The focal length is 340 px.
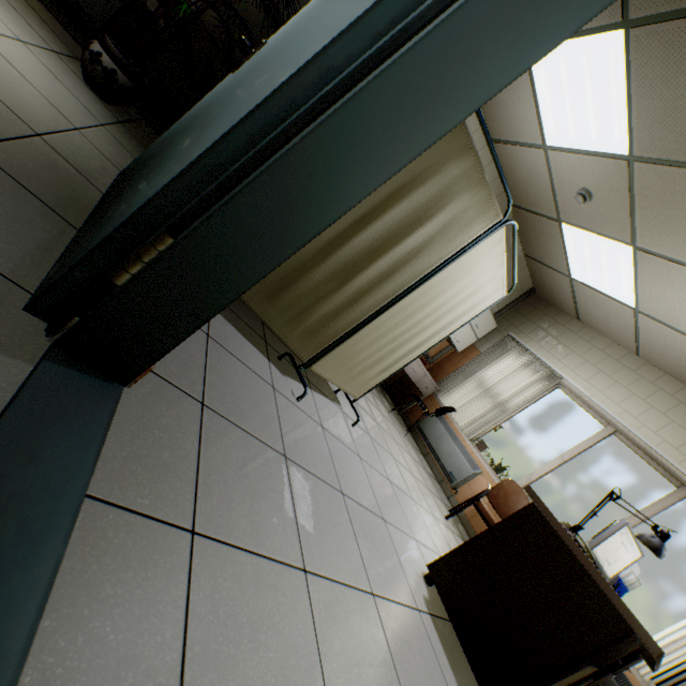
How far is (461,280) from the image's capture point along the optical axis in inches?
92.6

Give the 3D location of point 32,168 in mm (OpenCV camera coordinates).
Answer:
(-1193, -669, 1318)

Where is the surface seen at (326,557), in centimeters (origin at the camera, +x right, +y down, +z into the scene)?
(-7, 86, 138)

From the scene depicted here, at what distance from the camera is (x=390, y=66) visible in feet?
2.43

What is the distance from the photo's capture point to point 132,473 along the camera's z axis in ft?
2.86

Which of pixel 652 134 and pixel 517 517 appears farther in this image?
pixel 652 134

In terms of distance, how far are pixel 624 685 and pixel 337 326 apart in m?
4.21

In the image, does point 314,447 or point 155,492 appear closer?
point 155,492

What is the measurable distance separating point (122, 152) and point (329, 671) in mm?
2967

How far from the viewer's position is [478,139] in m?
4.52

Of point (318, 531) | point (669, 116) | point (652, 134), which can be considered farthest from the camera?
point (652, 134)

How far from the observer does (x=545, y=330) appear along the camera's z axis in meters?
5.79

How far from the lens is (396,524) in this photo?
7.70ft

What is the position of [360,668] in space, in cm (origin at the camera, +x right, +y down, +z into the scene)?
(6, 109, 115)

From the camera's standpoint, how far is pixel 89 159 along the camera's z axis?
5.91ft

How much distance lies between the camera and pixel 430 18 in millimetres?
759

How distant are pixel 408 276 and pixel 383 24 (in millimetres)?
1457

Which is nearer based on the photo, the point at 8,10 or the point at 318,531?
the point at 318,531

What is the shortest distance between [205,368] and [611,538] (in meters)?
2.97

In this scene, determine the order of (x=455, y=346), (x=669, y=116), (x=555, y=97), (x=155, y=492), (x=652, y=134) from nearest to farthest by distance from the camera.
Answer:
(x=155, y=492) < (x=669, y=116) < (x=652, y=134) < (x=555, y=97) < (x=455, y=346)

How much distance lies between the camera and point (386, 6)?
2.39 feet

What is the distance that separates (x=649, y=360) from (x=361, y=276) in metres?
4.75

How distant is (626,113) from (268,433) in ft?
12.1
